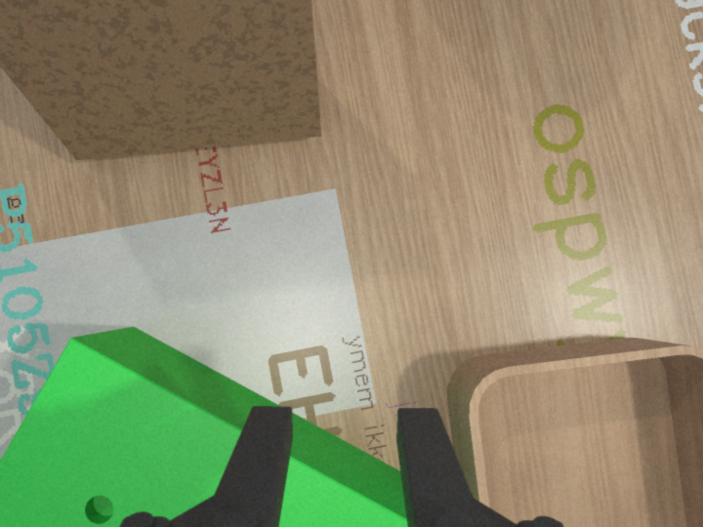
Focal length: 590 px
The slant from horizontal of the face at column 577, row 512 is 0°.
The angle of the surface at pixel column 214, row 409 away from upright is 1°.
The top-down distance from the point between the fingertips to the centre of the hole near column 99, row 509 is 0.08 m.
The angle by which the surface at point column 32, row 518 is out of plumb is 90°.
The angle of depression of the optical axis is 86°.
